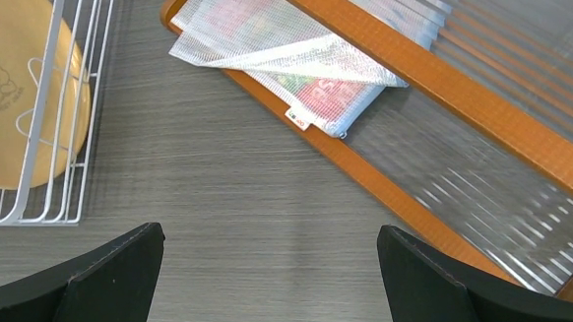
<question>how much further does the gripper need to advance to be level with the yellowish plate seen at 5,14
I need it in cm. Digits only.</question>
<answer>27.5</answer>
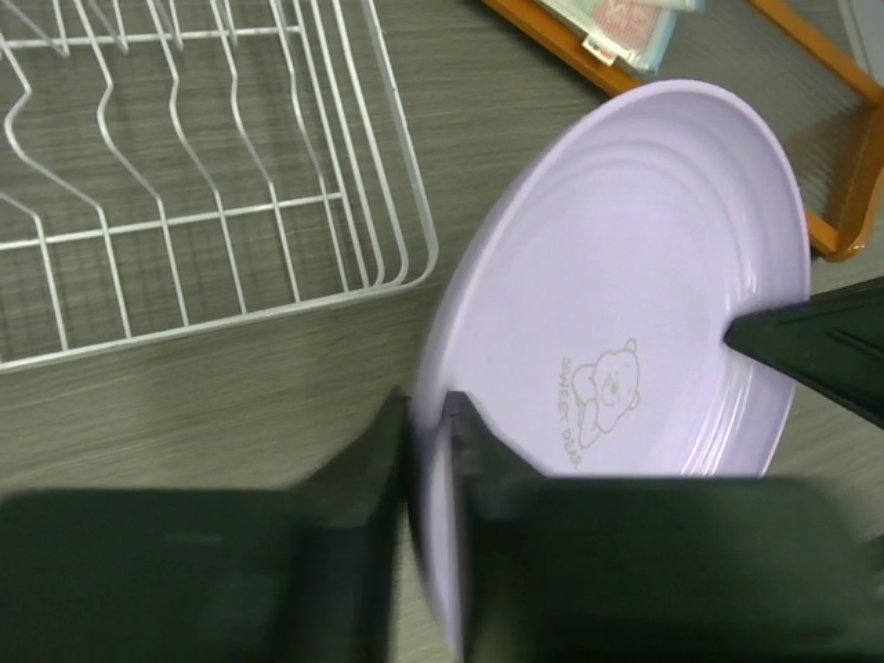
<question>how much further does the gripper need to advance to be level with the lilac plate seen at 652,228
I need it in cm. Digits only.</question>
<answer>6.9</answer>
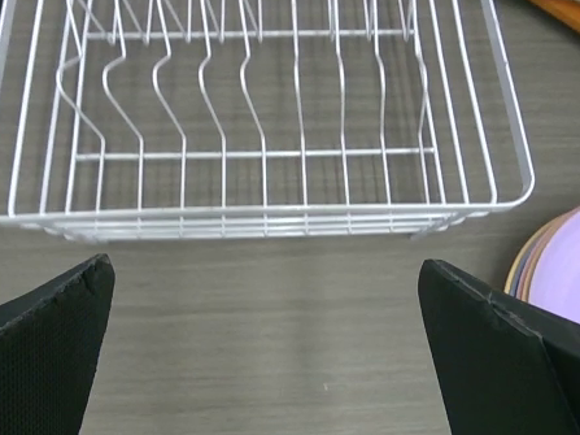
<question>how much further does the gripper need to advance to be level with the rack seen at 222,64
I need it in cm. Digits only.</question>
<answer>28.8</answer>
